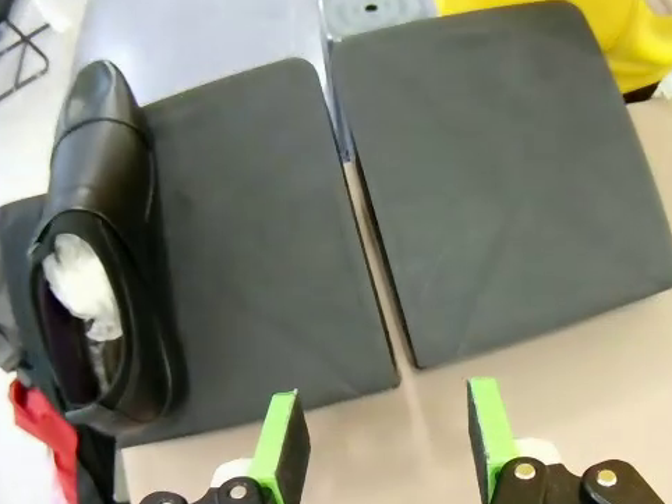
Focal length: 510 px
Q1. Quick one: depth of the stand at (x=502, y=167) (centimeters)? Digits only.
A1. 34.4

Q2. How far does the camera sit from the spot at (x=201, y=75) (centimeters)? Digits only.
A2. 177.1

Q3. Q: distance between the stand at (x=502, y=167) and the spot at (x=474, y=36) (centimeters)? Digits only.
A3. 11.0

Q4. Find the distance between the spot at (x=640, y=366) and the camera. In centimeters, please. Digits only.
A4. 35.4

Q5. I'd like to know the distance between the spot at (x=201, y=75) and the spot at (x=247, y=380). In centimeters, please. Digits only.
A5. 167.5

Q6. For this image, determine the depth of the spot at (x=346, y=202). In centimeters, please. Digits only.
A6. 34.6

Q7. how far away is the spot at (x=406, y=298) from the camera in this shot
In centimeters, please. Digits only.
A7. 33.7

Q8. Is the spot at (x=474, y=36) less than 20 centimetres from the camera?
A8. no

